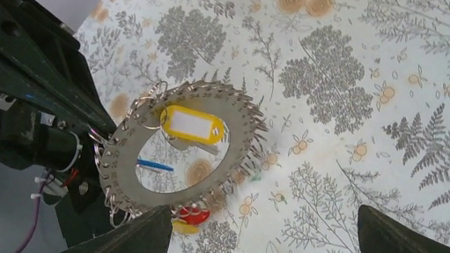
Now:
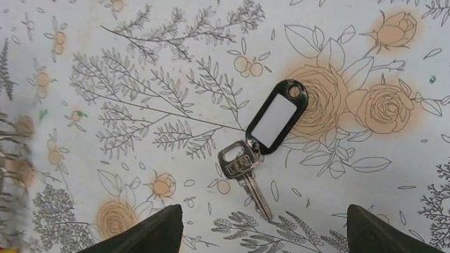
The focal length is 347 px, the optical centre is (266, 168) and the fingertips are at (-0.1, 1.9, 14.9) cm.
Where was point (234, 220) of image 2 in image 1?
out of view
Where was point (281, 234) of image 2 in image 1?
out of view
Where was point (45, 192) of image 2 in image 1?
[221, 224]
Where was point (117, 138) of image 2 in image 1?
[298, 233]
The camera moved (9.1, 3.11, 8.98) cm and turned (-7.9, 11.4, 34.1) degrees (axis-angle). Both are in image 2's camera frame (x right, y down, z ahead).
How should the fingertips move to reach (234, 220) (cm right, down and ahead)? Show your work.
Same point in image 1: out of view, so can't triangulate
Depth by eye ≈ 22.4 cm
Right of the camera = (x - centre x) · depth / focal length = (234 - 266) · 22.4 / 347 = -2.1 cm
Down from the camera = (y - centre y) · depth / focal length = (220 - 168) · 22.4 / 347 = 3.4 cm
From the fingertips = (right, down, depth) - fingertips = (-2.1, 3.4, 22.4) - (-0.1, 1.9, 14.9) = (-2.0, 1.5, 7.5) cm
Would the fingertips close on that exact spot? no
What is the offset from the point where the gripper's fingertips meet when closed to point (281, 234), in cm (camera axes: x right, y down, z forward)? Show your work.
Same point in image 1: out of view, so can't triangulate
Depth by eye ≈ 21.4 cm
Right of the camera = (x - centre x) · depth / focal length = (281 - 266) · 21.4 / 347 = 0.9 cm
Down from the camera = (y - centre y) · depth / focal length = (234 - 168) · 21.4 / 347 = 4.1 cm
From the fingertips = (right, down, depth) - fingertips = (0.9, 4.1, 21.4) - (-0.1, 1.9, 14.9) = (1.0, 2.2, 6.5) cm
Would the fingertips close on that exact spot? no
